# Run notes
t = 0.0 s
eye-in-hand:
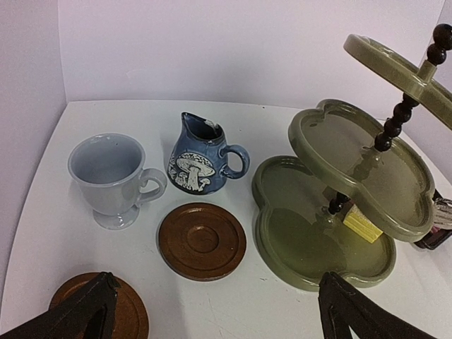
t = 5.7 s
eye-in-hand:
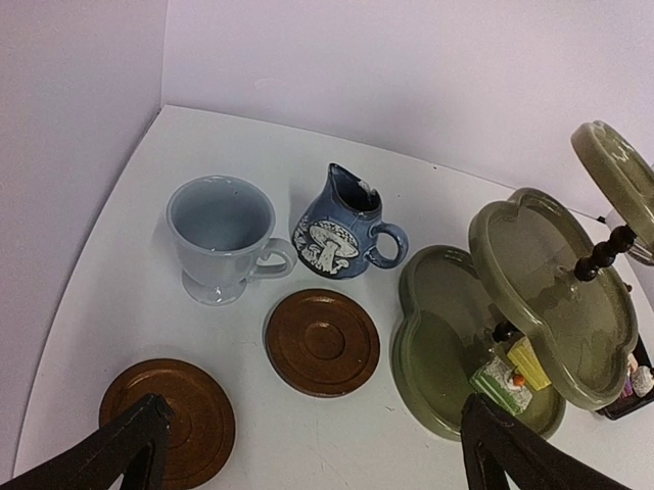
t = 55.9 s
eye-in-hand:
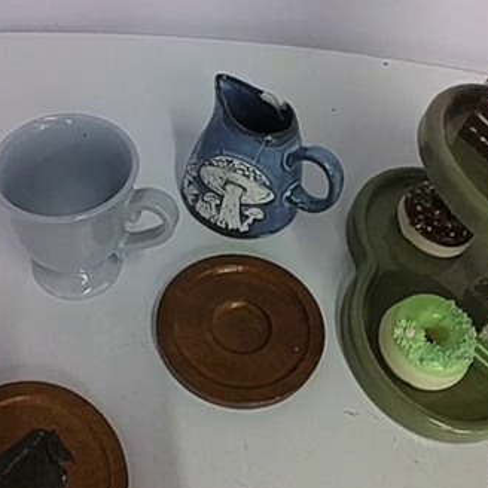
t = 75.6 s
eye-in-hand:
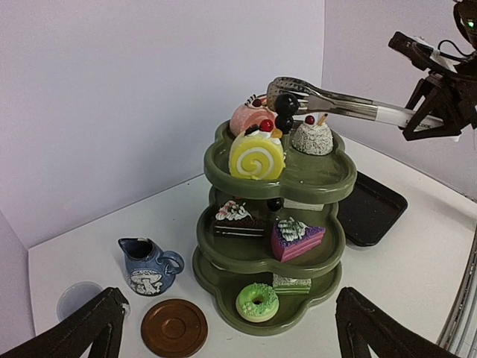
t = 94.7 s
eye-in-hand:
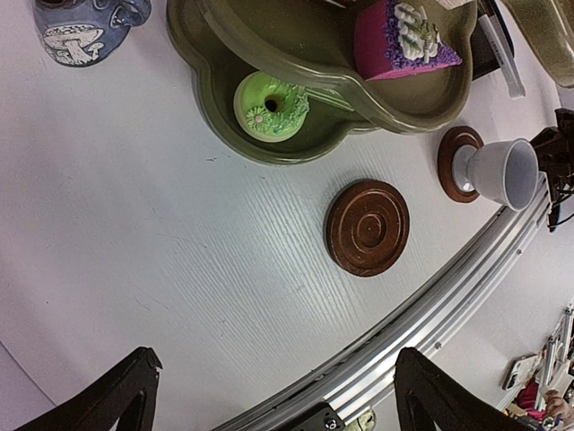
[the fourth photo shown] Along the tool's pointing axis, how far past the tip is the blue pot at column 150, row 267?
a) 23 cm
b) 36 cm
a
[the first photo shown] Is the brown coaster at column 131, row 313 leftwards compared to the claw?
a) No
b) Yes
b
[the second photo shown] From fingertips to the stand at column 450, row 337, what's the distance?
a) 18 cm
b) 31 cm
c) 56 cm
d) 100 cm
b
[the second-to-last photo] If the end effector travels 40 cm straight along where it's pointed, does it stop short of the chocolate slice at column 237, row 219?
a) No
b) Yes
a
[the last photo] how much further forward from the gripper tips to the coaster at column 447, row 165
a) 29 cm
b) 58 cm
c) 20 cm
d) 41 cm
a
